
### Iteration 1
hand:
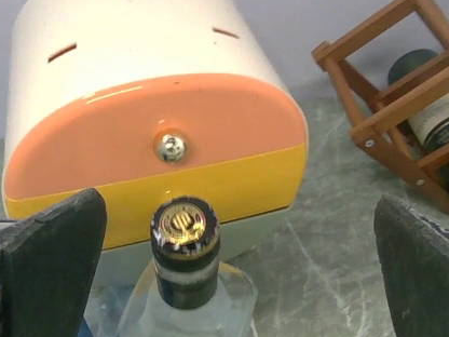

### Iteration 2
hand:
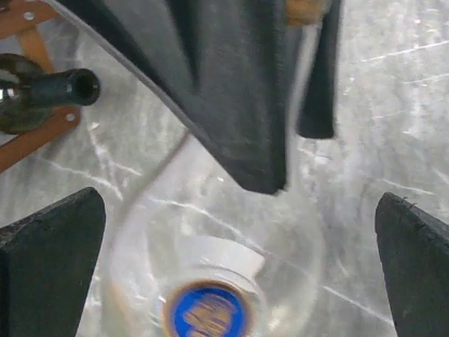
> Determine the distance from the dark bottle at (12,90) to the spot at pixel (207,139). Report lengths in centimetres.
Approximately 33 centimeters
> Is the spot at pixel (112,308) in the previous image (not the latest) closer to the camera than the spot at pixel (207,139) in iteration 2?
No
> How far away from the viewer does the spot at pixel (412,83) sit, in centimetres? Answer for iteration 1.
Approximately 51 centimeters
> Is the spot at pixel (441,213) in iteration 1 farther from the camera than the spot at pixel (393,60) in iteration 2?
Yes
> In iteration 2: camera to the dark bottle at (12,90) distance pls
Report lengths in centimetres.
Approximately 41 centimeters
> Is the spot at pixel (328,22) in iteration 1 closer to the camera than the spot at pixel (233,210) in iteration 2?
No
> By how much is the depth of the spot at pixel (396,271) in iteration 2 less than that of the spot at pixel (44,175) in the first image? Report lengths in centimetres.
18 centimeters
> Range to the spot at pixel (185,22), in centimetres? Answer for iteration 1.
Approximately 33 centimeters
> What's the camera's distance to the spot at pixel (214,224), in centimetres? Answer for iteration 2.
Approximately 15 centimeters
